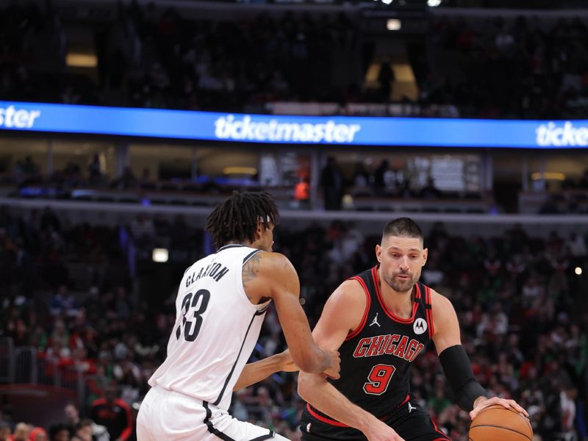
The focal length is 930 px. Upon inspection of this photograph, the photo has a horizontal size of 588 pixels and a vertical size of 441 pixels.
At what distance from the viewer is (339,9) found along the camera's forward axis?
101 feet

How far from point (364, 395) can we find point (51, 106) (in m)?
22.2

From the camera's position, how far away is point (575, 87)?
2880 centimetres

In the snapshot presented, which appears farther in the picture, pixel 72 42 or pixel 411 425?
pixel 72 42

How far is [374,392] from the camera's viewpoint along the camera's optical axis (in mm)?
5961

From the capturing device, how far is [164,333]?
1923cm

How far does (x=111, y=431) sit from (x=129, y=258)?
11.2m

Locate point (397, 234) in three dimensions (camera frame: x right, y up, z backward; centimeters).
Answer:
(65, -9, -589)

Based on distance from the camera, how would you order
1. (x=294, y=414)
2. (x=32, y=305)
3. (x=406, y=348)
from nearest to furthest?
(x=406, y=348), (x=294, y=414), (x=32, y=305)

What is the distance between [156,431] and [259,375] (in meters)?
0.99

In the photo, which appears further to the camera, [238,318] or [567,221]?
[567,221]

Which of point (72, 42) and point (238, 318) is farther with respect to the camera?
point (72, 42)

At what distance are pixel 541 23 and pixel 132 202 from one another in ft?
49.7

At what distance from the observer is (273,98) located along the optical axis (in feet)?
91.5

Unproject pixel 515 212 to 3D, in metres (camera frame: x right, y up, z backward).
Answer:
(6.93, 0.24, -29.03)

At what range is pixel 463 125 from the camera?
91.0 feet

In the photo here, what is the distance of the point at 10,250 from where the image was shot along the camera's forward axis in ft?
70.1

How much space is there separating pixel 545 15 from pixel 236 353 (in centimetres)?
2905

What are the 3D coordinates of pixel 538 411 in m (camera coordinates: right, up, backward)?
(4.24, -3.31, -16.12)

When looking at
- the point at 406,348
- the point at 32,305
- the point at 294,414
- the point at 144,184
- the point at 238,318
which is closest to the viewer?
the point at 238,318

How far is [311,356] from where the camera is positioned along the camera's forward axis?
16.1ft

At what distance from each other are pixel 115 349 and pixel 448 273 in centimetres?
920

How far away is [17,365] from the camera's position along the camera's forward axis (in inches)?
662
